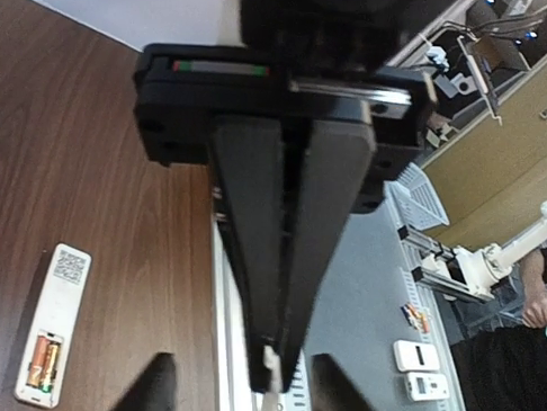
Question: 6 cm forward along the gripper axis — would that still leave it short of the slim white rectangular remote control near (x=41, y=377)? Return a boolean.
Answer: True

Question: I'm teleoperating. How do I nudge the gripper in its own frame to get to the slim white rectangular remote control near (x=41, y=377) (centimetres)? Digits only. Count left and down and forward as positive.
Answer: [+15.8, +15.8, +9.0]

